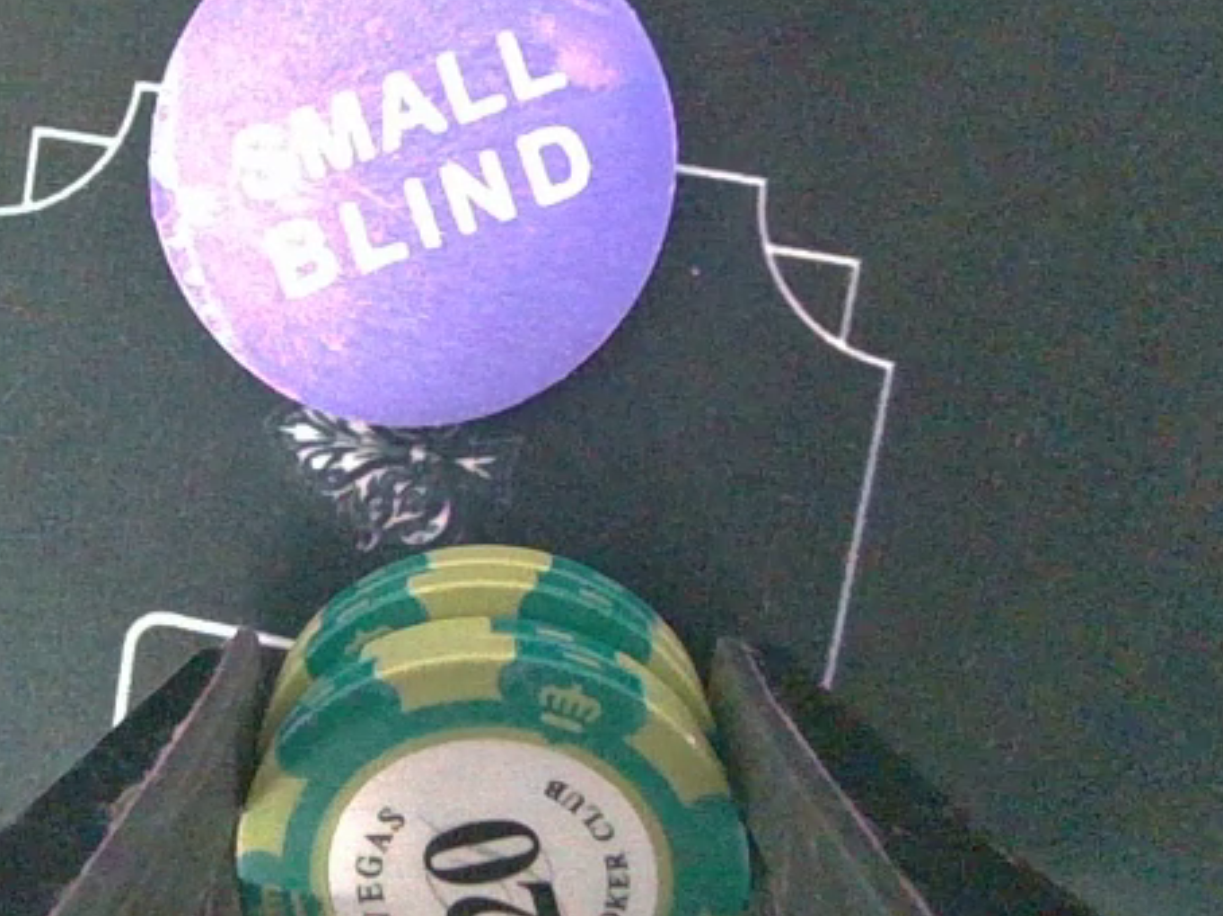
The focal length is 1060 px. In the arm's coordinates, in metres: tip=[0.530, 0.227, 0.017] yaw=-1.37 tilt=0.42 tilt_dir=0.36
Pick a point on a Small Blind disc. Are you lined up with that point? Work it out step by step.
Small Blind disc: at (410, 157)
Going straight down, the gripper lands at: (488, 698)
Error right in the picture ≈ -0.006 m
Error up in the picture ≈ 0.049 m
Picture right, in the arm's axes = (cos(yaw), sin(yaw)) = (cos(-1.37), sin(-1.37)) = (0.199, -0.980)
Picture up, in the arm's axes = (-sin(yaw), cos(yaw)) = (0.980, 0.199)
Move = error right * picture right + error up * picture up = -0.006 * (0.199, -0.980) + 0.049 * (0.980, 0.199) = (0.047, 0.016) m
Goal = tip + move = (0.530, 0.227) + (0.047, 0.016) = (0.577, 0.243) m
Distance to move = sqrt(0.047^2 + 0.016^2) = 0.050 m
Lined up (within 0.02 m)? 0.050 >= 0.02, so no
